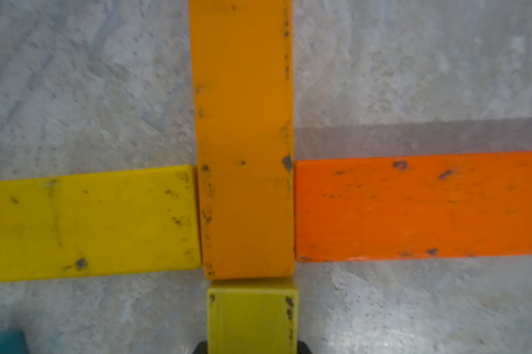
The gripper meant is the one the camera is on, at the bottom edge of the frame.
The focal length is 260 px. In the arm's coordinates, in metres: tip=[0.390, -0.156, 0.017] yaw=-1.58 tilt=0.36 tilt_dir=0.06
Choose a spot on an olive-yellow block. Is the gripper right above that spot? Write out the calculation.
Olive-yellow block: at (250, 314)
Where the gripper would land: (253, 350)
Gap right in the picture ~ 0.000 m
Gap up in the picture ~ 0.022 m
Picture right, in the arm's axes = (cos(yaw), sin(yaw)) = (cos(-1.58), sin(-1.58)) = (-0.009, -1.000)
Picture up, in the arm's axes = (-sin(yaw), cos(yaw)) = (1.000, -0.009)
Move = gap right * picture right + gap up * picture up = 0.000 * (-0.009, -1.000) + 0.022 * (1.000, -0.009) = (0.022, 0.000) m
New position = tip + move = (0.390, -0.156) + (0.022, 0.000) = (0.412, -0.156) m
Length of the move = sqrt(0.022**2 + 0.000**2) = 0.022 m
Lined up (within 0.02 m)? 0.022 >= 0.02, so no
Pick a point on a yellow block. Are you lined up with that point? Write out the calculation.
Yellow block: at (50, 224)
Where the gripper would land: (253, 350)
Gap right in the picture ~ -0.059 m
Gap up in the picture ~ 0.047 m
Picture right, in the arm's axes = (cos(yaw), sin(yaw)) = (cos(-1.58), sin(-1.58)) = (-0.009, -1.000)
Picture up, in the arm's axes = (-sin(yaw), cos(yaw)) = (1.000, -0.009)
Move = gap right * picture right + gap up * picture up = -0.059 * (-0.009, -1.000) + 0.047 * (1.000, -0.009) = (0.048, 0.059) m
New position = tip + move = (0.390, -0.156) + (0.048, 0.059) = (0.438, -0.097) m
Length of the move = sqrt(0.048**2 + 0.059**2) = 0.076 m
Lined up (within 0.02 m)? 0.076 >= 0.02, so no
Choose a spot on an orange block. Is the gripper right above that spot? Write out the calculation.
Orange block: at (446, 205)
Where the gripper would land: (253, 350)
Gap right in the picture ~ 0.056 m
Gap up in the picture ~ 0.053 m
Picture right, in the arm's axes = (cos(yaw), sin(yaw)) = (cos(-1.58), sin(-1.58)) = (-0.009, -1.000)
Picture up, in the arm's axes = (-sin(yaw), cos(yaw)) = (1.000, -0.009)
Move = gap right * picture right + gap up * picture up = 0.056 * (-0.009, -1.000) + 0.053 * (1.000, -0.009) = (0.052, -0.056) m
New position = tip + move = (0.390, -0.156) + (0.052, -0.056) = (0.442, -0.212) m
Length of the move = sqrt(0.052**2 + (-0.056)**2) = 0.076 m
Lined up (within 0.02 m)? 0.076 >= 0.02, so no
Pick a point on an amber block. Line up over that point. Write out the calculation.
Amber block: at (242, 124)
Where the gripper would land: (253, 350)
Gap right in the picture ~ -0.003 m
Gap up in the picture ~ 0.074 m
Picture right, in the arm's axes = (cos(yaw), sin(yaw)) = (cos(-1.58), sin(-1.58)) = (-0.009, -1.000)
Picture up, in the arm's axes = (-sin(yaw), cos(yaw)) = (1.000, -0.009)
Move = gap right * picture right + gap up * picture up = -0.003 * (-0.009, -1.000) + 0.074 * (1.000, -0.009) = (0.074, 0.002) m
New position = tip + move = (0.390, -0.156) + (0.074, 0.002) = (0.464, -0.154) m
Length of the move = sqrt(0.074**2 + 0.002**2) = 0.074 m
Lined up before the move (within 0.02 m)? 0.074 >= 0.02, so no
